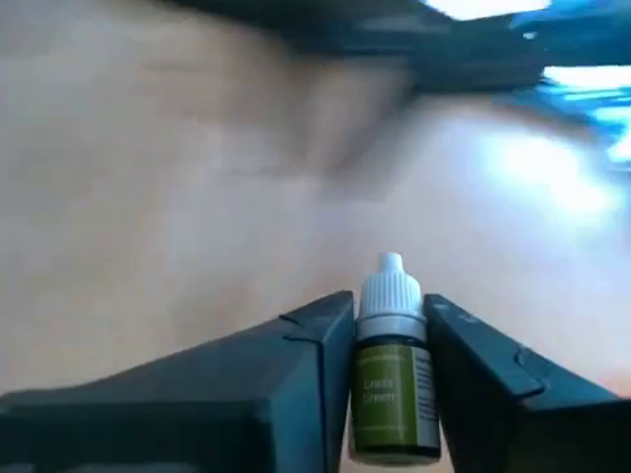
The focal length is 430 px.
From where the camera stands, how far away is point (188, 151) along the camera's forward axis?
27.6 centimetres

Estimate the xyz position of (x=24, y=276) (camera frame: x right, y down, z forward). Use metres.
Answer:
(-0.123, 0.017, 0.191)

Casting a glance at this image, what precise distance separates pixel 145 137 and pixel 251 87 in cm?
10.8

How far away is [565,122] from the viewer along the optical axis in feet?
1.47

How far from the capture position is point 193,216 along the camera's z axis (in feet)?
0.78

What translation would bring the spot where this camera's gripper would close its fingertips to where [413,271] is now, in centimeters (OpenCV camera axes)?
(3.7, 0.2, 13.7)

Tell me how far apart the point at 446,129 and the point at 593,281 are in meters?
0.18

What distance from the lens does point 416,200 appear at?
292 mm

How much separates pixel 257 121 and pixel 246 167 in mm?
56

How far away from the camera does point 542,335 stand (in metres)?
0.23

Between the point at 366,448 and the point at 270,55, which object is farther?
the point at 270,55

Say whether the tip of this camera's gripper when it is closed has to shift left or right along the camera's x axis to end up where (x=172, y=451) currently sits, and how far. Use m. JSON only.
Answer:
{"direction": "left", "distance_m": 0.032}

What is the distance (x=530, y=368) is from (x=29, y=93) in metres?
0.32

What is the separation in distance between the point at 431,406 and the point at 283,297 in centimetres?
13.7

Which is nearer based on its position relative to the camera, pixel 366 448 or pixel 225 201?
pixel 366 448

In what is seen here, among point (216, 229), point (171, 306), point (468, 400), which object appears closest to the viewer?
point (468, 400)

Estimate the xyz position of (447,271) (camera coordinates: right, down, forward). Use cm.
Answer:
(8.0, 2.1, 25.1)

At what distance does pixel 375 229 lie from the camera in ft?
0.86

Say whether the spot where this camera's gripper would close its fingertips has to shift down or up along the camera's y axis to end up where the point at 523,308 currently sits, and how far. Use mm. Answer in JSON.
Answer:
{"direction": "down", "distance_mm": 24}

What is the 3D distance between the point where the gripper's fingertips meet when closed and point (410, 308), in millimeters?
15

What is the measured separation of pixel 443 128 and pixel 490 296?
0.617 feet

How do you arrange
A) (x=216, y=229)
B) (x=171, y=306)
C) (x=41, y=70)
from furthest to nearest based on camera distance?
(x=41, y=70) → (x=216, y=229) → (x=171, y=306)

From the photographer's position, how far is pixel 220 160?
0.904 ft

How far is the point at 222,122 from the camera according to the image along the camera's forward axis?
12.06 inches

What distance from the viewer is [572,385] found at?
0.06 meters

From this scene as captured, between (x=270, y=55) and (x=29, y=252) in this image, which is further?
(x=270, y=55)

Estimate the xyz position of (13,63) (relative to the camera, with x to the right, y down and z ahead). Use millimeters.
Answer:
(-197, -113, 296)
